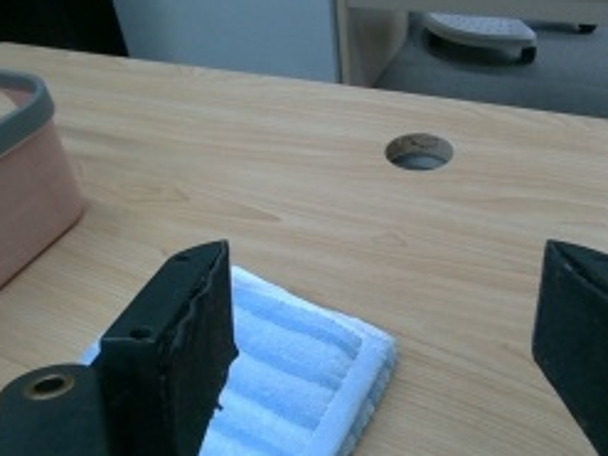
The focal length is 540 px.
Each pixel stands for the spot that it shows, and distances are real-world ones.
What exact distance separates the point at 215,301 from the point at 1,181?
0.871ft

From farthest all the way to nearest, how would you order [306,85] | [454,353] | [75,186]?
[306,85], [75,186], [454,353]

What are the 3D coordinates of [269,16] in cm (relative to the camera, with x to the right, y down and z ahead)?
(-9.2, -58.1, 149.3)

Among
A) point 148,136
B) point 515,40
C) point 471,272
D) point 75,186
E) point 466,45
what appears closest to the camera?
point 471,272

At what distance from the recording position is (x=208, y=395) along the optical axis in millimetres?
83

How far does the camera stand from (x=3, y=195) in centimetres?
30.9

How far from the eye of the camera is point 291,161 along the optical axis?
15.60 inches

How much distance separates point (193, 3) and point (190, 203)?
136.9 cm

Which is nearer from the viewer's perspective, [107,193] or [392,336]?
[392,336]

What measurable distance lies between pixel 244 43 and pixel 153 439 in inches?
63.73

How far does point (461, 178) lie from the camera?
1.173 ft

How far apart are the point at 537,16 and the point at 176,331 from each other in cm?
139.2

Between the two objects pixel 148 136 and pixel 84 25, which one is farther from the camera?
pixel 84 25

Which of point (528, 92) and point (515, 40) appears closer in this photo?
point (528, 92)

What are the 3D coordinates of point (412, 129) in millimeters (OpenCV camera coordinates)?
(84, -76, 412)

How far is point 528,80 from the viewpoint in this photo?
64.61 inches

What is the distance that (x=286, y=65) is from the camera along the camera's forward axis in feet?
5.15

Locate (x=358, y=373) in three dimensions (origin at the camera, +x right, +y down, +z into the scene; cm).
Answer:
(2.3, 6.2, 22.5)

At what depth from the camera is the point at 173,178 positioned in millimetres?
397

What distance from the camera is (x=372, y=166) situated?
1.244 ft

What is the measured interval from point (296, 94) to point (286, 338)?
11.37 inches

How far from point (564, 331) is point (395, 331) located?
0.606 ft

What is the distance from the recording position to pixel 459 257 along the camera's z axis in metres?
0.30
